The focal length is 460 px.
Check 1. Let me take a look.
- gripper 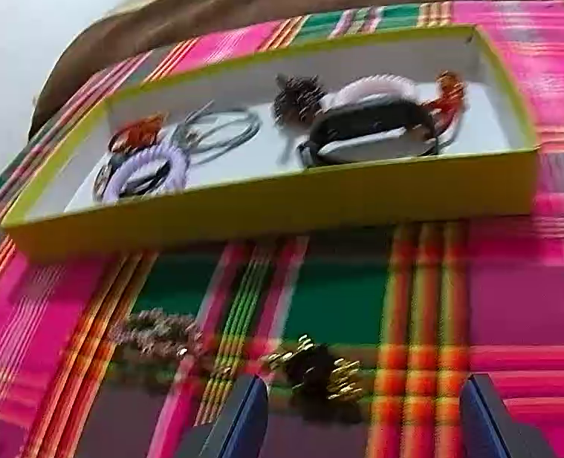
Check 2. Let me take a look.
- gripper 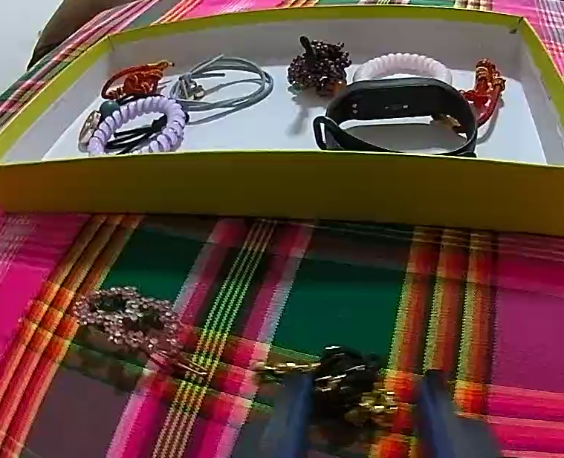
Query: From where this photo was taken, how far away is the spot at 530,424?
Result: 0.105m
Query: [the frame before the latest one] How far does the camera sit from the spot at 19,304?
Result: 0.233m
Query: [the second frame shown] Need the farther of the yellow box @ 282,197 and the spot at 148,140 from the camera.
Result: the spot at 148,140
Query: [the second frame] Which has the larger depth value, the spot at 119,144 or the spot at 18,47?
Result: the spot at 18,47
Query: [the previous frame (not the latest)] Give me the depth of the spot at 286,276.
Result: 0.186m
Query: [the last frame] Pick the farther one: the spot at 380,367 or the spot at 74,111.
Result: the spot at 74,111
